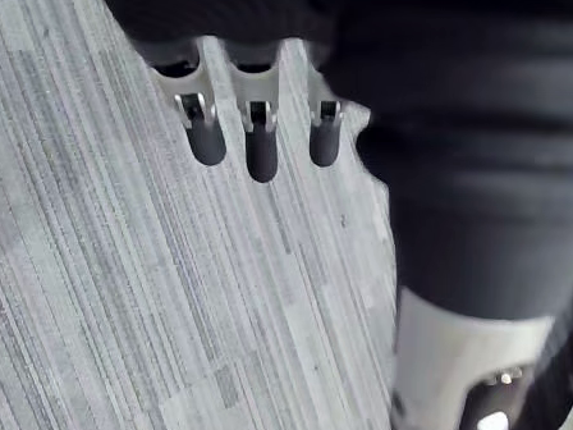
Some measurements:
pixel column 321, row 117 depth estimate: 156 millimetres
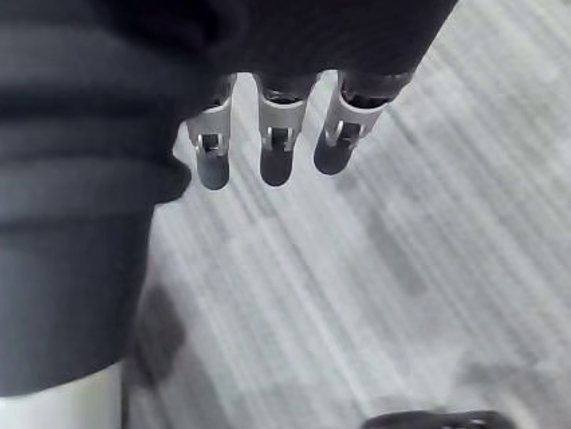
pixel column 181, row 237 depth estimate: 761 millimetres
